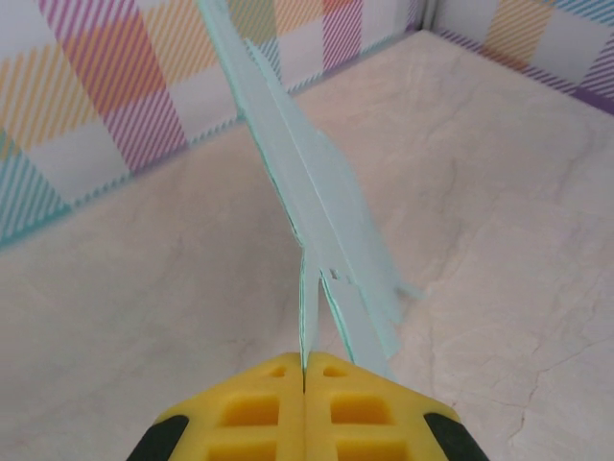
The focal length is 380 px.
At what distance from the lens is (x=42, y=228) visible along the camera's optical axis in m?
0.45

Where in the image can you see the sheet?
(312, 192)

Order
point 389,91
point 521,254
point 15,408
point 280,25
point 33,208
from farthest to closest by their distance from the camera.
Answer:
point 389,91, point 280,25, point 33,208, point 521,254, point 15,408

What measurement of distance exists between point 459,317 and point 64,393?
14.40 inches

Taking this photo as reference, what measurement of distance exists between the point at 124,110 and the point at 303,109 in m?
0.24

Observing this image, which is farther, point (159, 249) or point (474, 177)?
point (474, 177)

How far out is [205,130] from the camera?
1.778 feet

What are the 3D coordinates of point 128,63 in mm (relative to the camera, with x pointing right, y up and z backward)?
(-194, 188, -418)

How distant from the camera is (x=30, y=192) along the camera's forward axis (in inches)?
16.99

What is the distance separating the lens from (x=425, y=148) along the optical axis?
0.50 meters

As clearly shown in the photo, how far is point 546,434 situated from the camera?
0.978 feet

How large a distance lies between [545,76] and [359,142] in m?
0.38

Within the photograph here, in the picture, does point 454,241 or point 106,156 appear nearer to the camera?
point 454,241

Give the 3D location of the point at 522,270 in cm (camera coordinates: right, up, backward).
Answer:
(22.8, -4.0, -38.6)

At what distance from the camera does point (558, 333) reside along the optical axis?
1.133 feet

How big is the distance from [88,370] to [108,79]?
30.5cm

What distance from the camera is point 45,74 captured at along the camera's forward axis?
1.223ft

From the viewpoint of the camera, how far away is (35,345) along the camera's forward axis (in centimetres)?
35.6
